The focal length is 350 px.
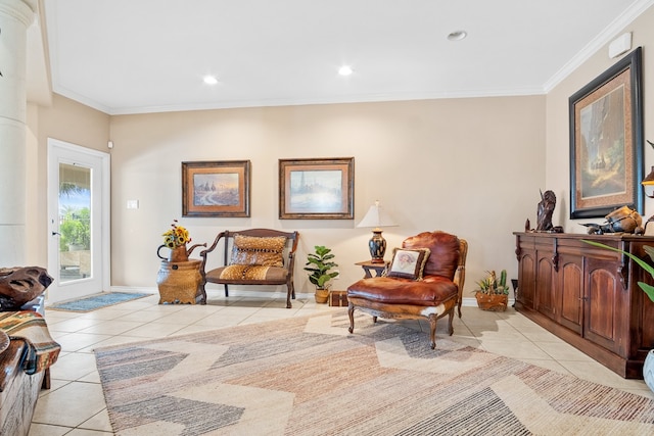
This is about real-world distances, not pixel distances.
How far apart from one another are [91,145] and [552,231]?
5780mm

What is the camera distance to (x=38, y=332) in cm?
158

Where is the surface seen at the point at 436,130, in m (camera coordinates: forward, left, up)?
(4.48, -1.40, 1.12)

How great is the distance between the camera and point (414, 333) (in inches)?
125

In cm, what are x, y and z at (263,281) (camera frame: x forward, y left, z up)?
(405, 74, -73)

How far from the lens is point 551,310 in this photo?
319cm

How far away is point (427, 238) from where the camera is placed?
3730 mm

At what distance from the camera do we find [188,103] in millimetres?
4930

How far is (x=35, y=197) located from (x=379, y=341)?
4.26 metres

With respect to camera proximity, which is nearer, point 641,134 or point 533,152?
point 641,134

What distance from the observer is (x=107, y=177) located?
5.12m

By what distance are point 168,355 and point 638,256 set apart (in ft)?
10.7

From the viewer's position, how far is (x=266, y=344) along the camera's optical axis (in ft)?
9.48

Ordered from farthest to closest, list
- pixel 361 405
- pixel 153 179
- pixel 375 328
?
pixel 153 179, pixel 375 328, pixel 361 405

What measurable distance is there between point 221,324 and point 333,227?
6.16 feet

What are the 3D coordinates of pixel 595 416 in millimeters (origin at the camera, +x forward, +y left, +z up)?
(1815, -1386, -1024)

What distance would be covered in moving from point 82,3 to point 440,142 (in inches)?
151

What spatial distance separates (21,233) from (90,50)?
2.02 metres

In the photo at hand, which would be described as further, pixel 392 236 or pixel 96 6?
pixel 392 236

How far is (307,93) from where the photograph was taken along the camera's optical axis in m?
4.52

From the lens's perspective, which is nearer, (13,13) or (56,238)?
(13,13)

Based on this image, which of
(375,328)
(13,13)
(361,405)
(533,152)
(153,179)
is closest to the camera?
(361,405)

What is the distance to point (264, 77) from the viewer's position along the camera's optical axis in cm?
403
